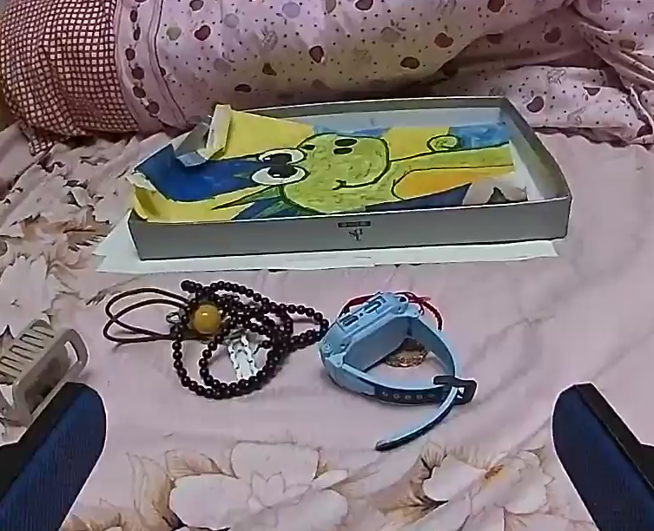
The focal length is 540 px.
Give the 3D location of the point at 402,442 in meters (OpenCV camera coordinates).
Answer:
(0.037, 0.087, 0.251)

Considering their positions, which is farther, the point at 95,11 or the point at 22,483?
the point at 95,11

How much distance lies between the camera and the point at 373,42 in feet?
1.706

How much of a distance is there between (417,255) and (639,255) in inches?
6.46

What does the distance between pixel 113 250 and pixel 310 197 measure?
0.183 m

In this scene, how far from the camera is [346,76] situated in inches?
22.18

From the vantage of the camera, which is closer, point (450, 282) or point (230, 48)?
point (450, 282)

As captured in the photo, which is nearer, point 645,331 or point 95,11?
point 645,331

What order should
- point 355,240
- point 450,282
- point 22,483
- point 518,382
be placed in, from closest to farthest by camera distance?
point 22,483, point 518,382, point 450,282, point 355,240

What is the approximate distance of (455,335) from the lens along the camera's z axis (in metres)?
0.311

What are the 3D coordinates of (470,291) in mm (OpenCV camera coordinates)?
(95, 18, 345)

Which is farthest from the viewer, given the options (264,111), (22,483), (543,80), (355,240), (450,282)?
(264,111)

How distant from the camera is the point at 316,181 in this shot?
50.2cm

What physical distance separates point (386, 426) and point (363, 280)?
0.131 metres

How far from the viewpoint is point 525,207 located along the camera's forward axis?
366mm

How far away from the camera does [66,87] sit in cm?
61.7

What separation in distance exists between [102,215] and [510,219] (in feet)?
1.220

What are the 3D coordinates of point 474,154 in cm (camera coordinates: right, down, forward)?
(14.9, -11.2, 51.9)

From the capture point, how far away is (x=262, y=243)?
0.405 metres

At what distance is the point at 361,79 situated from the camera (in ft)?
1.869

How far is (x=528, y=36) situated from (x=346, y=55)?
0.717 ft

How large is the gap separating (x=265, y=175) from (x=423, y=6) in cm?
23.6

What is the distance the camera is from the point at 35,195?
0.559 meters
